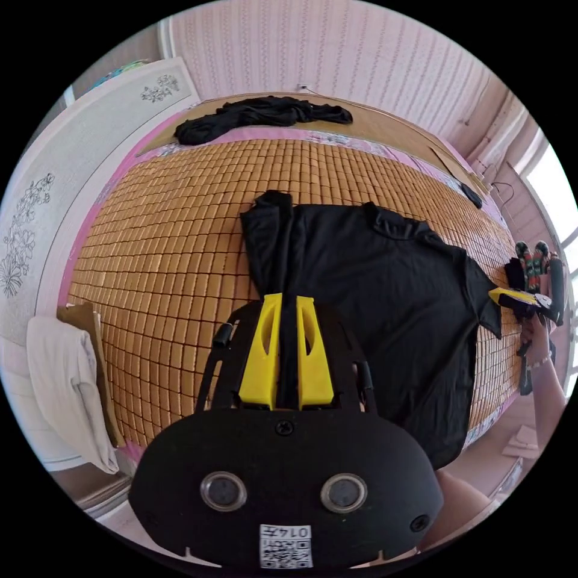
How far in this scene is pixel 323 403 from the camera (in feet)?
0.197

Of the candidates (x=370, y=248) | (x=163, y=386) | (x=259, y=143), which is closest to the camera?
(x=163, y=386)

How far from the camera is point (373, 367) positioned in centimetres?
25.8

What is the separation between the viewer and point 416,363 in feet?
0.859

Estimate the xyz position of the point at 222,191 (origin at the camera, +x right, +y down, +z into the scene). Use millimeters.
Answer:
(-175, -266, 368)

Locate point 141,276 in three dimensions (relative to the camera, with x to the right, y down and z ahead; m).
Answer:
(-0.342, -0.043, 0.299)

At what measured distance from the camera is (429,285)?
12.67 inches

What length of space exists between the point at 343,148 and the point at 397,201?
0.297 m

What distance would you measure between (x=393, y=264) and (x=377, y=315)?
0.129 m

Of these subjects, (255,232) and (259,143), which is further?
(259,143)

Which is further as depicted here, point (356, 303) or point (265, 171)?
point (265, 171)

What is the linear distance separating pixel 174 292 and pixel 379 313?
0.398m

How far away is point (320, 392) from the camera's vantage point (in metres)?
0.062

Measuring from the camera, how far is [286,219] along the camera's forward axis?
1.051ft

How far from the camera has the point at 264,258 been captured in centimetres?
30.0

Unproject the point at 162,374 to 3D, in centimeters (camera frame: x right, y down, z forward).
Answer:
(-24.1, 14.8, 24.3)

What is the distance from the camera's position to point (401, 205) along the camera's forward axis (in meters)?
0.390

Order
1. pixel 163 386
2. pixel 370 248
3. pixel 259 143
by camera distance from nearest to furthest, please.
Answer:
pixel 163 386 < pixel 370 248 < pixel 259 143

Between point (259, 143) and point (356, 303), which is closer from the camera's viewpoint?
point (356, 303)

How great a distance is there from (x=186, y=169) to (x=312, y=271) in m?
0.548

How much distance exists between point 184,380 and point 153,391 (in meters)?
0.087

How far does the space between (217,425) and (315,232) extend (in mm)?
343

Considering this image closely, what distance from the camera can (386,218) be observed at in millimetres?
355
